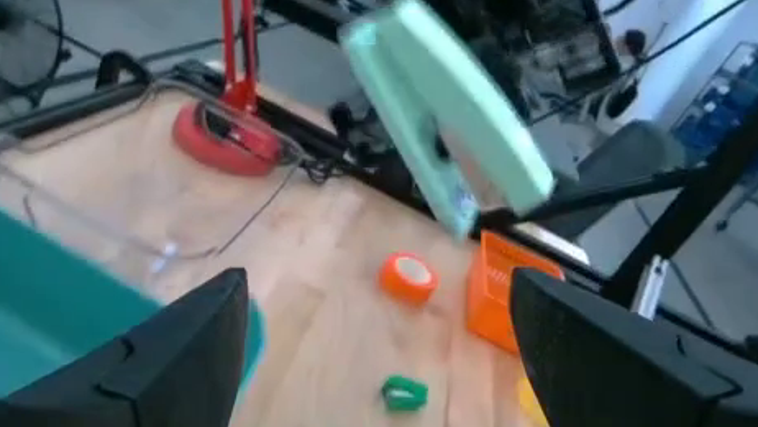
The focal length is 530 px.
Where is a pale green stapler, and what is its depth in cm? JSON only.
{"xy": [433, 96], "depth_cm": 24.0}
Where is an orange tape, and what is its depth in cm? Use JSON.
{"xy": [409, 280], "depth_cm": 56.9}
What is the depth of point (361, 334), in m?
0.499
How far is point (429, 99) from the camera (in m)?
0.242
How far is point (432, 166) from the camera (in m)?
0.261
